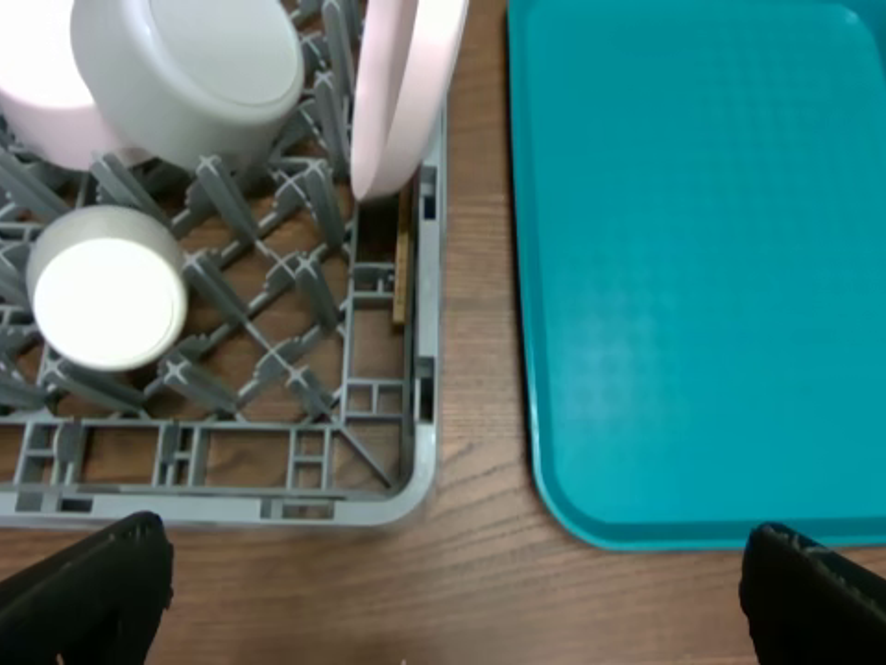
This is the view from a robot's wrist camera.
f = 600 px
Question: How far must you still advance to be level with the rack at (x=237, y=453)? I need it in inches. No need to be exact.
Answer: 8 in from the fingertips.

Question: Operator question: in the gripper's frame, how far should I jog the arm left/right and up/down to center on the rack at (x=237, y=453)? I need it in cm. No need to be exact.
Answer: Move 13 cm left and 14 cm down.

